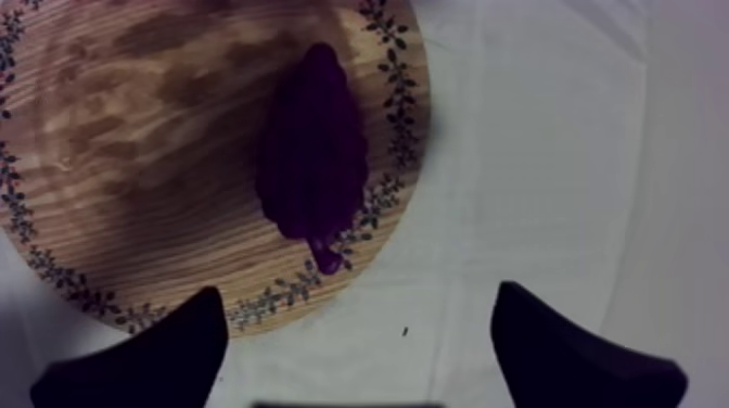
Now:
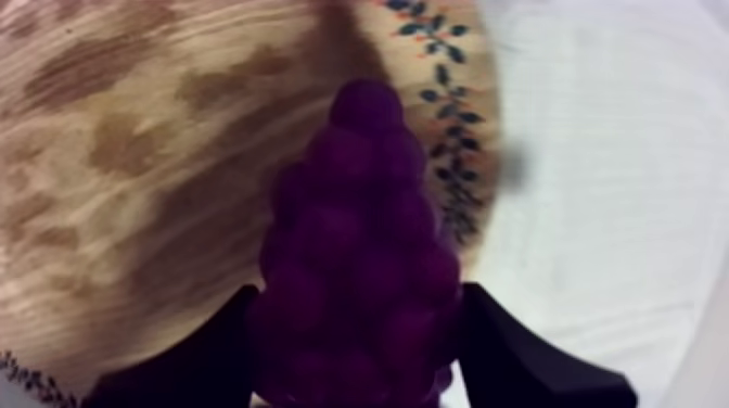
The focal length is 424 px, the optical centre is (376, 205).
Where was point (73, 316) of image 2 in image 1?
[114, 217]
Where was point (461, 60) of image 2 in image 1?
[404, 47]
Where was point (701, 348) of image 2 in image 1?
[618, 300]
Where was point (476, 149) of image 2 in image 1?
[413, 103]
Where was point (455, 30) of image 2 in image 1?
[400, 29]
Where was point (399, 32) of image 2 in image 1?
[366, 28]
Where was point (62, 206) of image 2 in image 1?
[128, 126]
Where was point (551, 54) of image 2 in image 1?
[464, 47]
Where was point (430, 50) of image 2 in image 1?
[384, 40]
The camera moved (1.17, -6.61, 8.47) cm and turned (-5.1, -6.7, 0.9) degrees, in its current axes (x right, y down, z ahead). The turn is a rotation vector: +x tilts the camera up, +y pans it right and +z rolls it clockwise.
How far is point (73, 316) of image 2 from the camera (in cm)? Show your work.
In image 1: (114, 217)
Lens distortion: too large to triangulate
Depth: about 16.1 cm
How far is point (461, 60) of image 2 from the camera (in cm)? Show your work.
In image 1: (404, 47)
Lens distortion: too large to triangulate
Depth: about 15.4 cm
